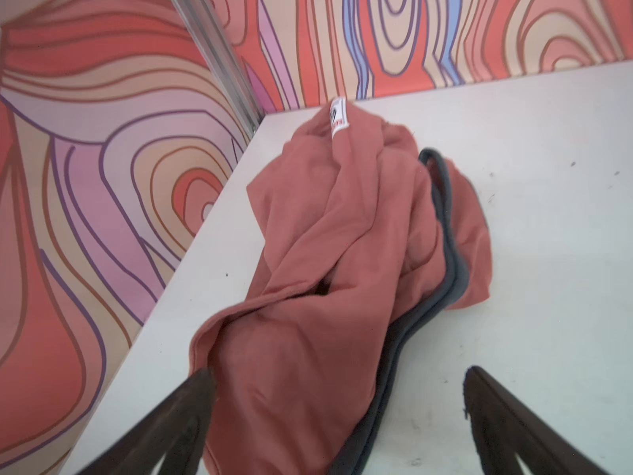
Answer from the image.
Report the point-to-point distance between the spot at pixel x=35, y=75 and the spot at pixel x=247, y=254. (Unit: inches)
distance from the spot at pixel x=35, y=75 to the spot at pixel x=247, y=254 is roughly 9.6 in

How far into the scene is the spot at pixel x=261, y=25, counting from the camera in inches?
The spot at pixel x=261, y=25 lies at roughly 15.8 in from the camera.

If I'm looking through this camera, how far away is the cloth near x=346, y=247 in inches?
In this image, the depth of the cloth near x=346, y=247 is roughly 7.6 in.

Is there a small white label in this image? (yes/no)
yes

